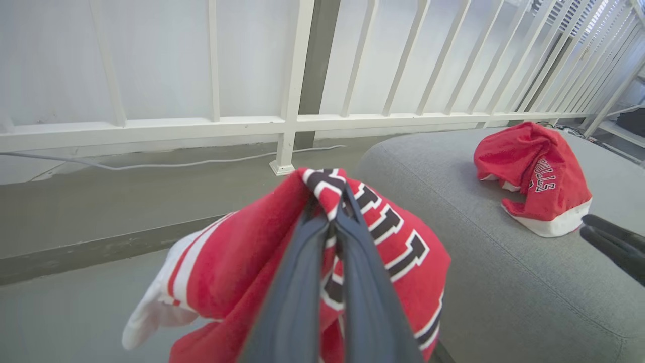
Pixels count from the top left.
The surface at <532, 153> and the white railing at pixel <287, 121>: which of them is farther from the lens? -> The farther one is the white railing at pixel <287, 121>.
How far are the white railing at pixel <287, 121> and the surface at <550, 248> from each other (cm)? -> Around 61.3 centimeters, point to point.
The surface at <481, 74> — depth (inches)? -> The depth is 46.2 inches.
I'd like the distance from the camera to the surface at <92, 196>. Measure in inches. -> About 22.4 inches from the camera.
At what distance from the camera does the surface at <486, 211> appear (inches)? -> I'd say 15.5 inches.
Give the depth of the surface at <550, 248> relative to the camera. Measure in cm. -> Approximately 34.1 centimeters.
